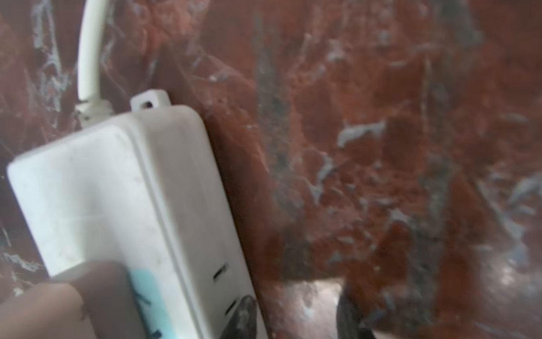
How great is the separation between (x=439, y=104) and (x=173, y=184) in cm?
7.8

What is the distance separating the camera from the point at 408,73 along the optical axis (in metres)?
0.07

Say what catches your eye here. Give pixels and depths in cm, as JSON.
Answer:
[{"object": "white strip", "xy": [108, 195], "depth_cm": 8.9}]

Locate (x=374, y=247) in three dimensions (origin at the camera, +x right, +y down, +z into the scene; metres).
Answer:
(0.034, 0.023, 0.085)

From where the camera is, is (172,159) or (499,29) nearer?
(499,29)

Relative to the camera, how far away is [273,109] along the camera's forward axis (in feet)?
0.29

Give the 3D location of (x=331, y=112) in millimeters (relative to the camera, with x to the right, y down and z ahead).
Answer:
(19, -16, 80)

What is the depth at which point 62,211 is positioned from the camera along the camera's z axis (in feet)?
0.34

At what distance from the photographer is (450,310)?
8.0 cm

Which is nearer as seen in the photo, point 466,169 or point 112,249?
point 466,169

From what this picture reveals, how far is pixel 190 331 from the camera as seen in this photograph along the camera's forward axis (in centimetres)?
9.0

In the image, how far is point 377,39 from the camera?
0.07m

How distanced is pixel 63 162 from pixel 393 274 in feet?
0.37

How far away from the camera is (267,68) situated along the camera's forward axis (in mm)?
85

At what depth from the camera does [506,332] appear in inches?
2.91

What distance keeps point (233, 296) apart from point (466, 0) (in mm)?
108

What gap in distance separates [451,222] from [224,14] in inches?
3.58
